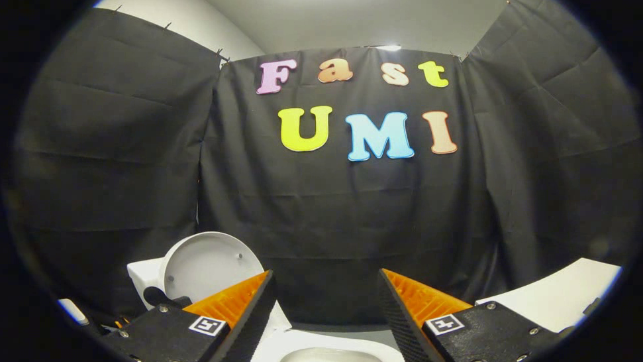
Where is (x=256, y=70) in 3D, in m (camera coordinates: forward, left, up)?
(1.379, 0.497, 0.945)

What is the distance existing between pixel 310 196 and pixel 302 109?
0.60 meters

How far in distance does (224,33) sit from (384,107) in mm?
2287

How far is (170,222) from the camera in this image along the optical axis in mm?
920

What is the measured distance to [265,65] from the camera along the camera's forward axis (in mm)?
1392

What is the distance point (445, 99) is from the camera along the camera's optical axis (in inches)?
43.09

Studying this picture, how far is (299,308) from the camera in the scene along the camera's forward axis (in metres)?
0.99

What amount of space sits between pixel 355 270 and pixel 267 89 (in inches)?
53.77

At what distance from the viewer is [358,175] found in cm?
105.9

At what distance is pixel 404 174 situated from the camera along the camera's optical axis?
102.0 centimetres

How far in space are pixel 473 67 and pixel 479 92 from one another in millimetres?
231

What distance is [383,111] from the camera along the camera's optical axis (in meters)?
1.14

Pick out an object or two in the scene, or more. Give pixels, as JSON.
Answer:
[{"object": "white tank", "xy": [144, 274]}, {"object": "rounded white plastic toilet lid", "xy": [208, 266]}]

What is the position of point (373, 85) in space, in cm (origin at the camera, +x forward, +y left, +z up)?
(119.7, -31.7, 68.2)

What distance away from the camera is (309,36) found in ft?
8.07

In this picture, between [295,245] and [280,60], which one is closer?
[295,245]
